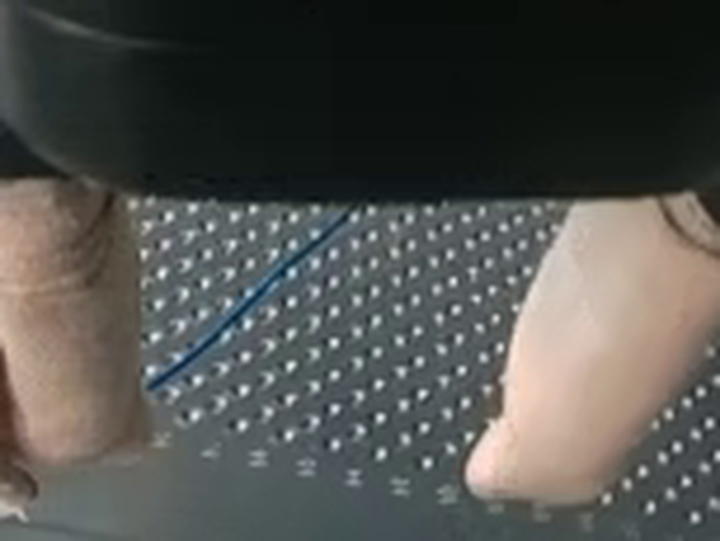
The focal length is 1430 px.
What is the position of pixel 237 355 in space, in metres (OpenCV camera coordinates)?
(-0.052, 0.036, 0.601)

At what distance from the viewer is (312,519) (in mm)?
546

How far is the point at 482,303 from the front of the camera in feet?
2.229

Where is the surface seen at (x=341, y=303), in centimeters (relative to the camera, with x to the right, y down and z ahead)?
(-0.9, 1.5, 64.7)

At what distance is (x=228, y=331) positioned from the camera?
60.8 cm

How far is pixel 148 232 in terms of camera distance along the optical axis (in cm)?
64.7

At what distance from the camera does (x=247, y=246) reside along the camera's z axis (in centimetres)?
66.1

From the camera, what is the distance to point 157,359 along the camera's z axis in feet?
1.920

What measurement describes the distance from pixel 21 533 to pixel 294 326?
172mm

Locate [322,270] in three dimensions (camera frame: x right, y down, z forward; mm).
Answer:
(-17, 0, 661)

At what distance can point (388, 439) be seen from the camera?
590mm

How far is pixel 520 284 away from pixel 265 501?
0.682 feet

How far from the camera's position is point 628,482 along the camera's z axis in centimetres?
61.9

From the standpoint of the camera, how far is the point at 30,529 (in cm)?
50.2
